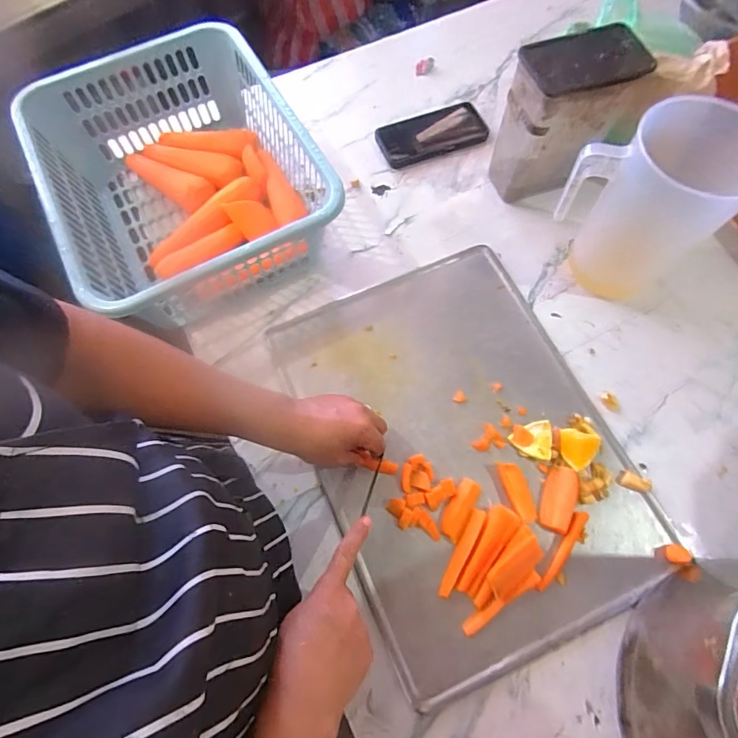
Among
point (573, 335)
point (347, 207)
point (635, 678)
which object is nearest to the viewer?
point (635, 678)

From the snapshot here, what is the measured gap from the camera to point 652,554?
46.6 centimetres

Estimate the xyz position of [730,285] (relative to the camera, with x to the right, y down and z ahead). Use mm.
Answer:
(477, -111, 588)

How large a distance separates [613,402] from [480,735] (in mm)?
375

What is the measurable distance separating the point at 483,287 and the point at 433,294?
0.221 feet

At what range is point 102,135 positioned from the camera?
656 millimetres

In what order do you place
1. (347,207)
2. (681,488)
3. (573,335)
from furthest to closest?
1. (347,207)
2. (573,335)
3. (681,488)

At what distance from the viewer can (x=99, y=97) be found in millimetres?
615

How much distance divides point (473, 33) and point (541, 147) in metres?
0.36

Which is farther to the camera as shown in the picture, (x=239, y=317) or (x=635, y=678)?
(x=239, y=317)

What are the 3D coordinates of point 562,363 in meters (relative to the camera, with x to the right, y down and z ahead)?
(0.238, -0.006, 0.548)

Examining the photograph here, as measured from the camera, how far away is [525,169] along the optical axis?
0.62m

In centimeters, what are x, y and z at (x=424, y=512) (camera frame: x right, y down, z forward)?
(6.0, 15.7, 48.5)

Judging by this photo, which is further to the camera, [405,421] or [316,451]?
[405,421]

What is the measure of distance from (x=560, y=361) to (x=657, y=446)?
0.14 meters

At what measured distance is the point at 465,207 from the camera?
0.65 metres

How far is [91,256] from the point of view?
20.70 inches

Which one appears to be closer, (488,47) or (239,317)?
(239,317)

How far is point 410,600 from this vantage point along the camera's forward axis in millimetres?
460

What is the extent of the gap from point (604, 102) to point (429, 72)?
35.1 cm

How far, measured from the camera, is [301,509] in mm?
503

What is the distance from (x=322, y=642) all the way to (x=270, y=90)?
1.994 ft

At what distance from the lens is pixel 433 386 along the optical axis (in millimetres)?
556
